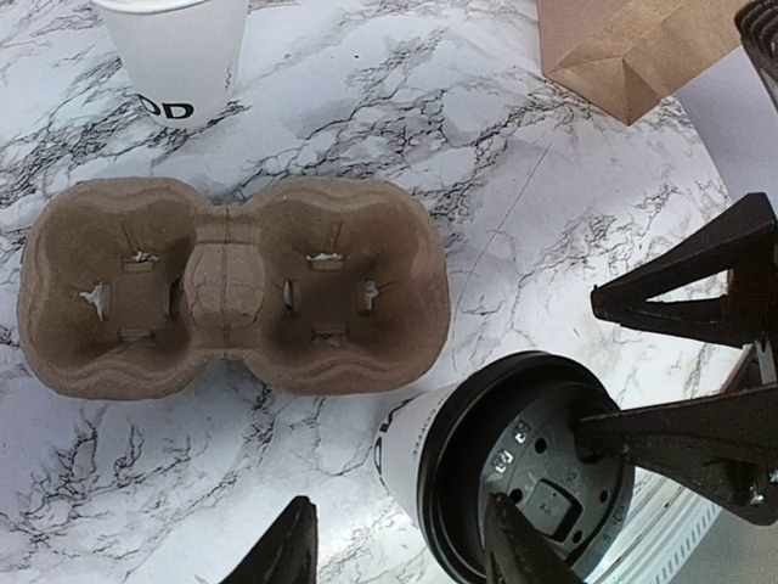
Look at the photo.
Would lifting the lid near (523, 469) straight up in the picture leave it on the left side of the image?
No.
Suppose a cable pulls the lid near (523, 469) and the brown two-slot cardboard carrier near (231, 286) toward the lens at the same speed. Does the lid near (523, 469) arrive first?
Yes.
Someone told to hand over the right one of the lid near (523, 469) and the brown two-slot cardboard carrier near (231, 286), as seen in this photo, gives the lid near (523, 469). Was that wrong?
No.
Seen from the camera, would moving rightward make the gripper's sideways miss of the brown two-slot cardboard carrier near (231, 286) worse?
Yes.
